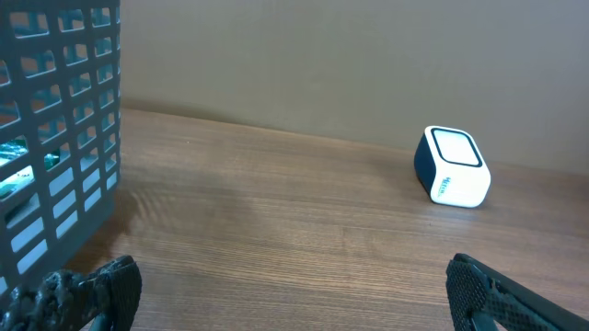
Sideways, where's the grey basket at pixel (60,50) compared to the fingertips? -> Left: 6 in.
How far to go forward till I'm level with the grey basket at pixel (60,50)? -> 6 in.
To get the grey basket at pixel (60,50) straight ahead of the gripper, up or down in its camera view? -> Up.
